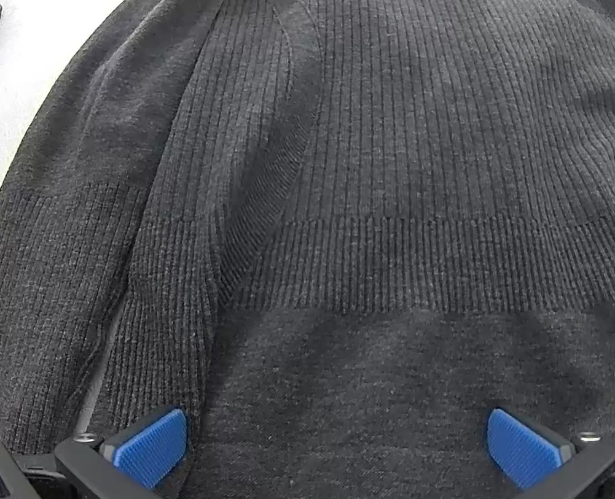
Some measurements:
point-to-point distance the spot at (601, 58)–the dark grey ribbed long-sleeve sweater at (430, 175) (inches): 6.3
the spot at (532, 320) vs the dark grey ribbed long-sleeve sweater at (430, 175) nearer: spot at (532, 320)
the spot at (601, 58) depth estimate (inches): 8.8
